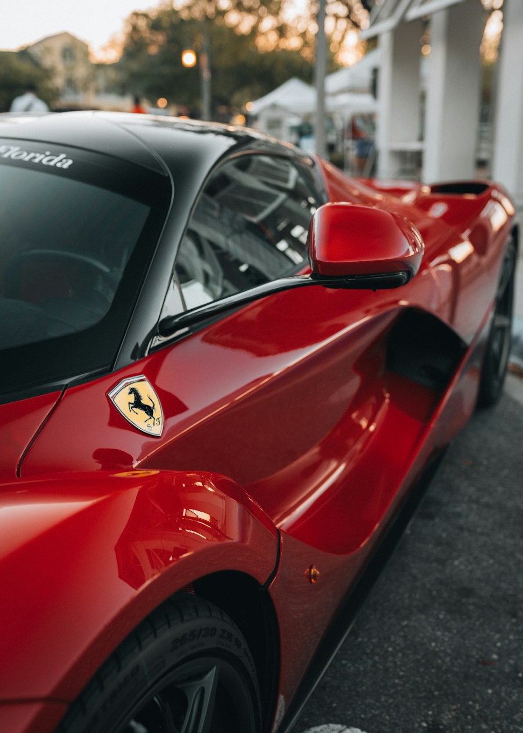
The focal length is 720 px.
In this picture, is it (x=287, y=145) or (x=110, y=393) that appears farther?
(x=287, y=145)

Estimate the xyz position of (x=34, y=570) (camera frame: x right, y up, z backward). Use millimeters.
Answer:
(-280, -251, -890)

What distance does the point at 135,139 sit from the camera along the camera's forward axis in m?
1.84

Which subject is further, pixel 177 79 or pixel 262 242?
pixel 177 79

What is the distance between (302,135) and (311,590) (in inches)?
1215

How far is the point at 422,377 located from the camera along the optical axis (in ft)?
7.82

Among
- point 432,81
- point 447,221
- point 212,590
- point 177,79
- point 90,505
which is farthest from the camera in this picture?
point 177,79

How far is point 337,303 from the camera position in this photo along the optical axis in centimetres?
185

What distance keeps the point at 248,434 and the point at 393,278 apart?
44 centimetres

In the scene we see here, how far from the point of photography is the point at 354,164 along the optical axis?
796 inches

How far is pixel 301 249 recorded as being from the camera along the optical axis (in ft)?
6.83

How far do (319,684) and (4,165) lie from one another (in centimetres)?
156

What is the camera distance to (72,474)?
1.14 metres

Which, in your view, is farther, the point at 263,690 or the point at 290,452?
the point at 290,452

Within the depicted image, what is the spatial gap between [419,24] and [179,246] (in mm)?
13555

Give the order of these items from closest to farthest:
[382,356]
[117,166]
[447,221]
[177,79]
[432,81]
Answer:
1. [117,166]
2. [382,356]
3. [447,221]
4. [432,81]
5. [177,79]

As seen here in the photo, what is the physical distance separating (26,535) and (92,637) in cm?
17

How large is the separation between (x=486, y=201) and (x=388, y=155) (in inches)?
468

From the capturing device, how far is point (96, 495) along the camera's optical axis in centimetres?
103

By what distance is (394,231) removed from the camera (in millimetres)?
1505

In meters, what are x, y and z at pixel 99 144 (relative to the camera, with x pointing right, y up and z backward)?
(-0.40, 0.55, -1.80)

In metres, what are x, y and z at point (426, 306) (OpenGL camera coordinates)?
(0.52, 0.19, -2.26)

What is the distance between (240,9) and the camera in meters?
40.3
